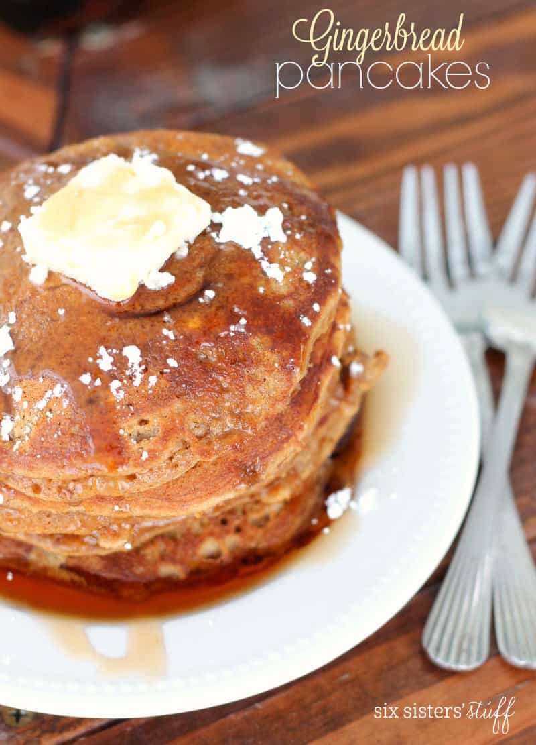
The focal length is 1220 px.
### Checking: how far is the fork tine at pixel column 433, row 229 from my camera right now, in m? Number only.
0.380

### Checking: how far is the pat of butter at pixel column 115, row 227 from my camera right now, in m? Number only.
0.271

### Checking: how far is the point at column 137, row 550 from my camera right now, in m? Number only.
0.288

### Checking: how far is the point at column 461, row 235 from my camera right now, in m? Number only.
0.380

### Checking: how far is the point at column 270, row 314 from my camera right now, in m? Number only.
0.272

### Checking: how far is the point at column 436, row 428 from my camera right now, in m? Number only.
0.307

